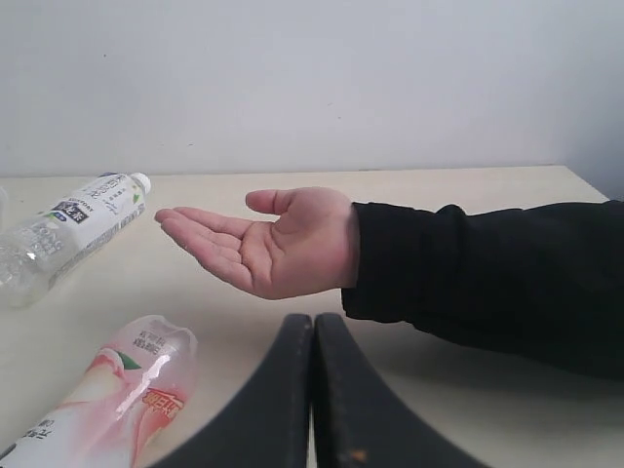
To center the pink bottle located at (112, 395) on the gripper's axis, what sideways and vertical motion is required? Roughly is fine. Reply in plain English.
The alignment correction needed for the pink bottle located at (112, 395) in the end effector's frame is 11 cm to the left and 11 cm down.
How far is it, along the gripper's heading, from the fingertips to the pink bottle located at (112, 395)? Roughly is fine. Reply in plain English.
Moving straight along its axis, the tool tip reaches the level of the pink bottle located at (112, 395) after 11 cm.
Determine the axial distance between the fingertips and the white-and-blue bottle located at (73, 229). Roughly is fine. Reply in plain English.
In the gripper's forward direction, the gap from the tips to the white-and-blue bottle located at (73, 229) measures 32 cm.
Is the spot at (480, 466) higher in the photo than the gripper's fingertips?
No.
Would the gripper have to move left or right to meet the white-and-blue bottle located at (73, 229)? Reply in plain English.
To bring the tool in line with the white-and-blue bottle located at (73, 229), nudge it left.
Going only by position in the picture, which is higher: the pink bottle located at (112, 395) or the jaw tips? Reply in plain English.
The jaw tips are higher in the picture.
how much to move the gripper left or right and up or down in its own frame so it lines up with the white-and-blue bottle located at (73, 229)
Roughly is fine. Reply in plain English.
To center the white-and-blue bottle located at (73, 229) on the tool axis, the gripper moves 22 cm to the left and 10 cm down.
